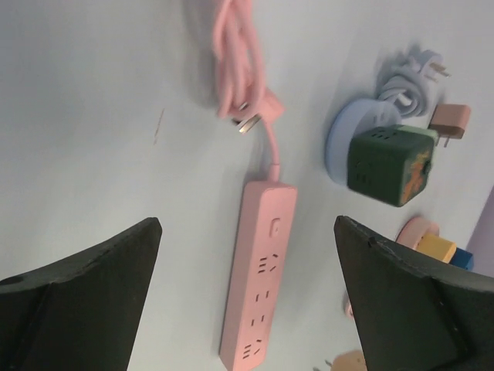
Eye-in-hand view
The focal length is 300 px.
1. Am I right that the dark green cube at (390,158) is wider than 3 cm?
yes
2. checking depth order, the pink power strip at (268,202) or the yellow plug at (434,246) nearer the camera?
The pink power strip, it seems.
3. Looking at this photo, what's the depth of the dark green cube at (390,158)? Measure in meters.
Roughly 0.257 m.
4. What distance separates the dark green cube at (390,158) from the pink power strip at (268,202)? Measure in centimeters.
Just about 11.1 cm.
